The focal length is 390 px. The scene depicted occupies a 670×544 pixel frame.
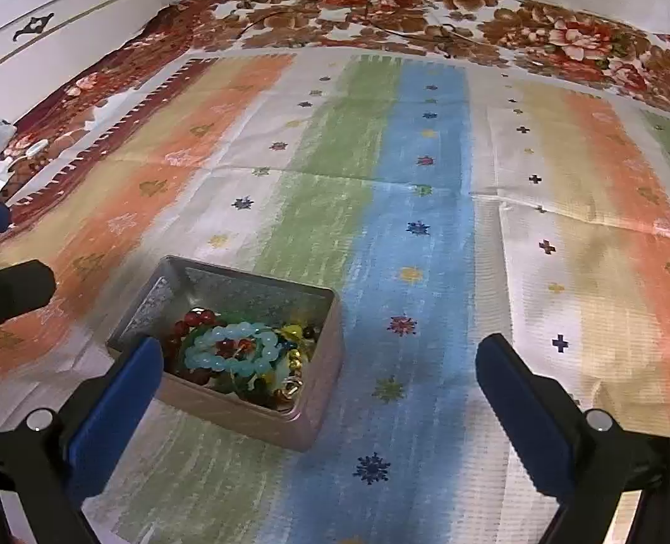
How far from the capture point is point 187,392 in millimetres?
219

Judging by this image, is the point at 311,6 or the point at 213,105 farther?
the point at 311,6

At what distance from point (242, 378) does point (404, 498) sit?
0.457 feet

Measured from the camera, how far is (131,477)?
22.5 centimetres

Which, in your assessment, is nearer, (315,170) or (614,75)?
(315,170)

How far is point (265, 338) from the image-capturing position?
0.281 metres

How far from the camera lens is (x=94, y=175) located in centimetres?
47.2

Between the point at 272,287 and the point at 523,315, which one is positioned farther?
the point at 523,315

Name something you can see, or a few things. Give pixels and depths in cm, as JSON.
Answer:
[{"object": "white headboard", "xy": [25, 31], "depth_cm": 62.4}]

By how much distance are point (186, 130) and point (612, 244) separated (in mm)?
598

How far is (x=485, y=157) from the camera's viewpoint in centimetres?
45.3

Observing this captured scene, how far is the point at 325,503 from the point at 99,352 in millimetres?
221

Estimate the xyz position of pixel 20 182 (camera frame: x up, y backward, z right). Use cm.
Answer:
(12.8, -46.0, -50.6)

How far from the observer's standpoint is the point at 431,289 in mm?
332

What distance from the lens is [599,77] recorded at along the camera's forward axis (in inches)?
25.69

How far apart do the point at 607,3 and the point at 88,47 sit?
1.540 m

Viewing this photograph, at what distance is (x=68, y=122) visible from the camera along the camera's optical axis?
23.57 inches

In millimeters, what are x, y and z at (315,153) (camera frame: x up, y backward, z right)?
(149, -474, -25)
